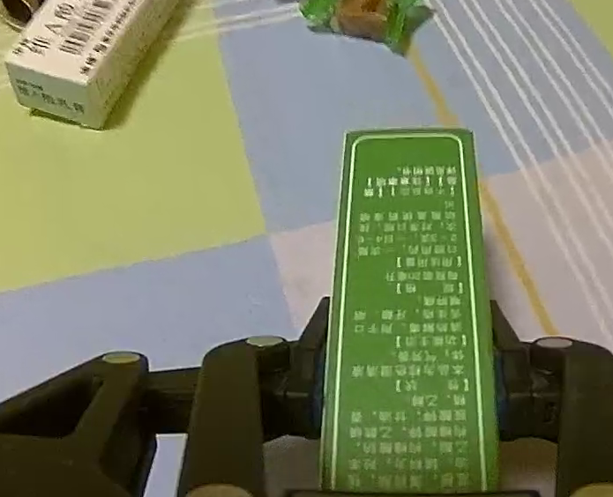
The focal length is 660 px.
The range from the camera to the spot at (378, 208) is 0.134m.
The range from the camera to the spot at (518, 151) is 0.215m.
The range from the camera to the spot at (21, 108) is 0.247m.
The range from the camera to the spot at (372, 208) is 0.135m.
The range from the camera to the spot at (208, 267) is 0.206m.
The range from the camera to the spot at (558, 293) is 0.189m.
